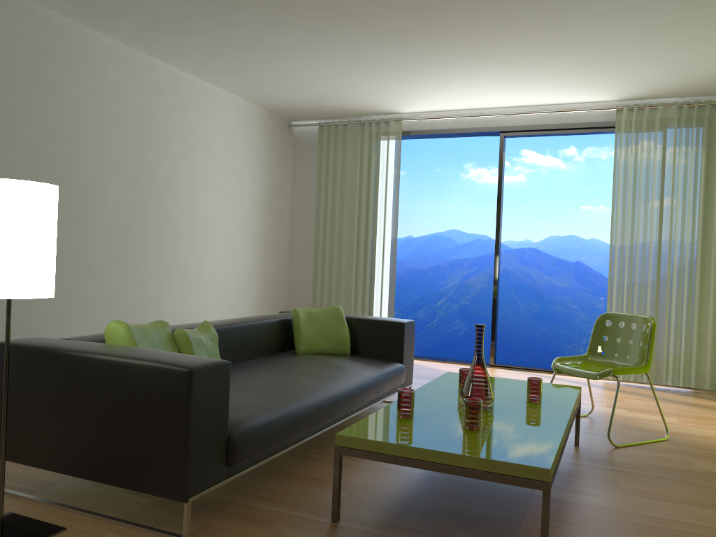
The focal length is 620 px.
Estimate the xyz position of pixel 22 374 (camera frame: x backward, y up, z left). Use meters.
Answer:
(-2.49, -0.43, 1.35)

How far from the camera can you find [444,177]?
41.3 feet

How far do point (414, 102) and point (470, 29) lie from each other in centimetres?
195

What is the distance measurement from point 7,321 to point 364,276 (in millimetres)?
4854

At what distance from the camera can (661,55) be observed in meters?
4.56

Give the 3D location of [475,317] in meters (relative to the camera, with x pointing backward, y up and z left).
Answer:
(-12.52, -0.98, -2.37)

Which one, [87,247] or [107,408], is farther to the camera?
[87,247]

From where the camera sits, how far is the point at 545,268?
1215 centimetres

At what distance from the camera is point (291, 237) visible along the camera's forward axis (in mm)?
7323

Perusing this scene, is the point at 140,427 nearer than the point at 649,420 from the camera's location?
Yes

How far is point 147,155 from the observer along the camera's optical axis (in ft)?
16.7

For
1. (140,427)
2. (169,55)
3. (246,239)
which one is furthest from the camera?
(246,239)

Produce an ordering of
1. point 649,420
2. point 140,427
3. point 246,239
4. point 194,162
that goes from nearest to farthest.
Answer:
point 140,427
point 649,420
point 194,162
point 246,239

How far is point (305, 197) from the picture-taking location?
7.25 m

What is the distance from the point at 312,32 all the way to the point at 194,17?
2.64 feet

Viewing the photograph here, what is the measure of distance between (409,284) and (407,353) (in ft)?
27.0

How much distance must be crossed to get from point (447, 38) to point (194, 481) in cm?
345

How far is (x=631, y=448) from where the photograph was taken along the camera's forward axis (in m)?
3.63

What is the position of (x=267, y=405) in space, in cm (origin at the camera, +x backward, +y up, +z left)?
(-279, -62, 41)

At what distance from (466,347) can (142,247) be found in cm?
863

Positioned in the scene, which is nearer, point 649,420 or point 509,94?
point 649,420

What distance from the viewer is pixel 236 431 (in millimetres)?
2442

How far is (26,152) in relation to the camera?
160 inches
